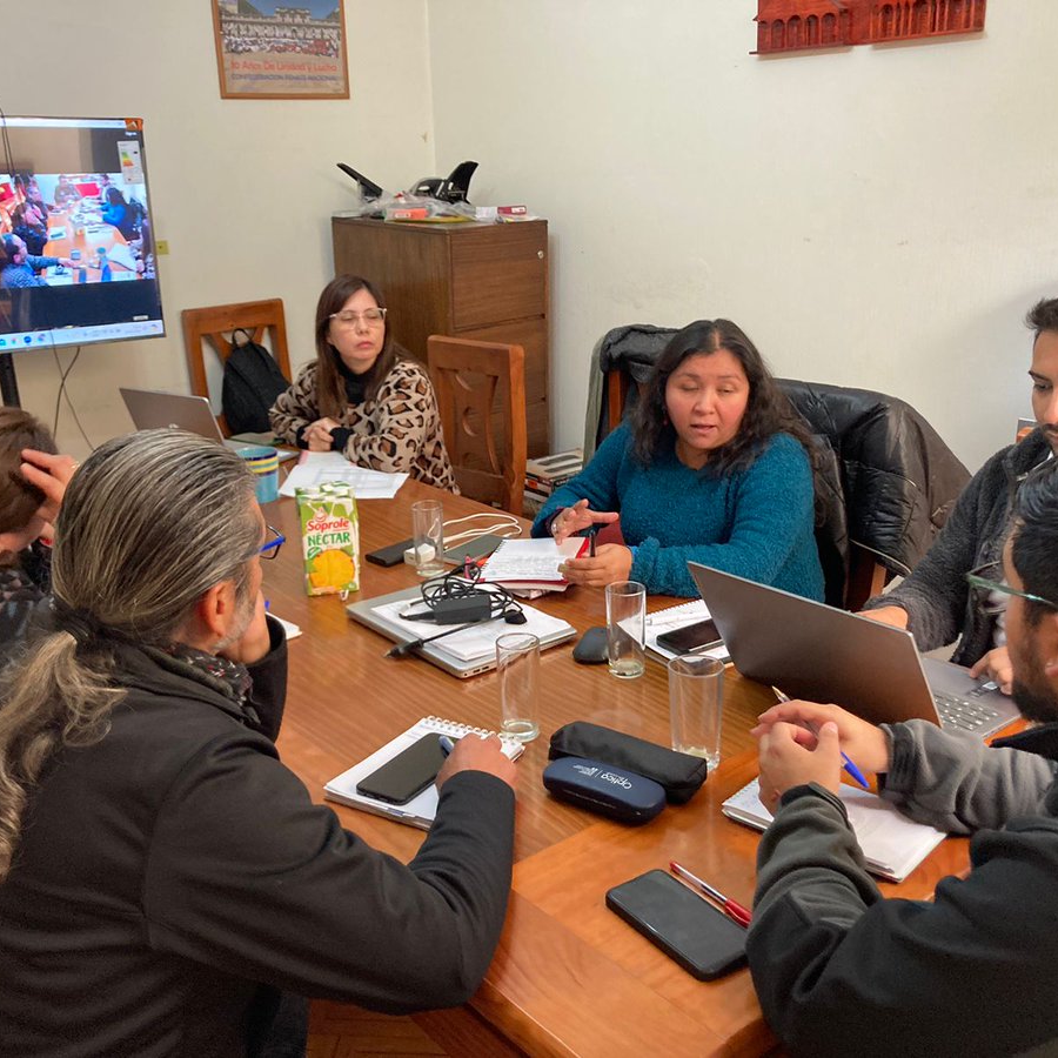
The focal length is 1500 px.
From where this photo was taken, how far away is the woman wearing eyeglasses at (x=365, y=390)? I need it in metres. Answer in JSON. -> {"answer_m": 3.25}
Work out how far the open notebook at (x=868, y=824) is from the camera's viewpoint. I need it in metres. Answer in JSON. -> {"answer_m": 1.54}
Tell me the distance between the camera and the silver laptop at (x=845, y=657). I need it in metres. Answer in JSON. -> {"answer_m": 1.65}
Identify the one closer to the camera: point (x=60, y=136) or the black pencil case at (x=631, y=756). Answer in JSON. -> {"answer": "black pencil case at (x=631, y=756)"}
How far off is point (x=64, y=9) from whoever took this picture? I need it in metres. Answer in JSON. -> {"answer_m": 3.70}
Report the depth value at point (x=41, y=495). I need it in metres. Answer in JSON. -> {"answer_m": 1.79}
